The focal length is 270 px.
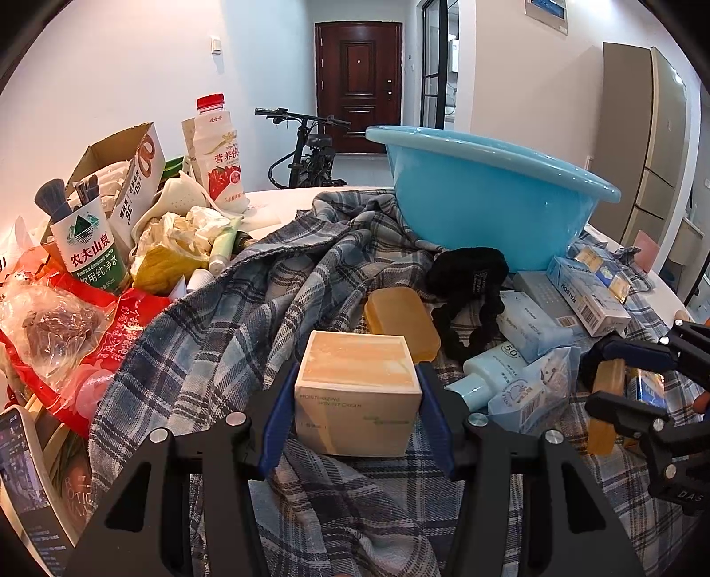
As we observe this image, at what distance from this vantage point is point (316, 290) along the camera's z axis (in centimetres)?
17.2

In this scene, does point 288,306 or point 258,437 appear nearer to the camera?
point 258,437

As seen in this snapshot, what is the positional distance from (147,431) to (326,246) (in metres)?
0.186

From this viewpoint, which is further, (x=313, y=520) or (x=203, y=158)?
(x=203, y=158)

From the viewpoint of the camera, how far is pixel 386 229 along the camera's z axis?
0.928 feet

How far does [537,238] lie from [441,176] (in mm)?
98

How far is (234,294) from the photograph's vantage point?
183mm

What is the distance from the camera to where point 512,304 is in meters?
0.182

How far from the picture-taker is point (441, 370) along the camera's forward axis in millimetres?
171

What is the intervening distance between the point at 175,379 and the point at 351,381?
0.111 metres

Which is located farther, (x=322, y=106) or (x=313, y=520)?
(x=322, y=106)

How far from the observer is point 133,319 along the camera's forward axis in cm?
16.5

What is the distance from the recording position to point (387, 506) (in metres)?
0.094

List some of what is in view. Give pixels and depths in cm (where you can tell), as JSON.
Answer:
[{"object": "milk bottle", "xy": [220, 151], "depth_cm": 29.7}, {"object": "blue basin", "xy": [488, 199], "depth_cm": 18.3}, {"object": "cream-coloured cardboard box", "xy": [357, 395], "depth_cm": 9.8}, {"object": "plaid cloth", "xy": [249, 319], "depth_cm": 15.2}, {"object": "black hair band", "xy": [471, 284]}]

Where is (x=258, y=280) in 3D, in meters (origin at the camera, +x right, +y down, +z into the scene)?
(-0.073, -0.012, 0.201)

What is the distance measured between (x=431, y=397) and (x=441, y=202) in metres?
0.178

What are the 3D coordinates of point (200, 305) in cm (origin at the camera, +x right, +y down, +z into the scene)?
(-10.0, 0.6, 15.8)

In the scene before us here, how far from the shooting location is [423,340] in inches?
6.66
